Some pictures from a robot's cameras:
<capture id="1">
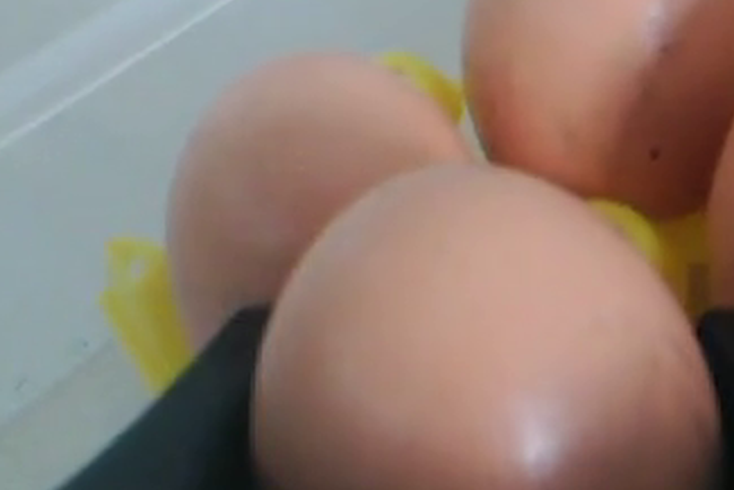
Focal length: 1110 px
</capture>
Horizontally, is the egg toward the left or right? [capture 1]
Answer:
right
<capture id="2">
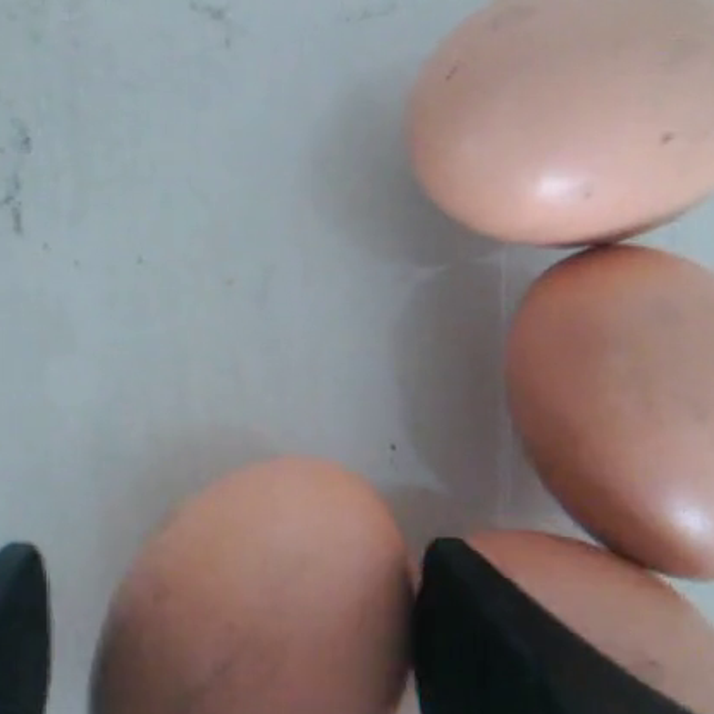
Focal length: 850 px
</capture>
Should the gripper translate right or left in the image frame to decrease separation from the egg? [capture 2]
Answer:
right
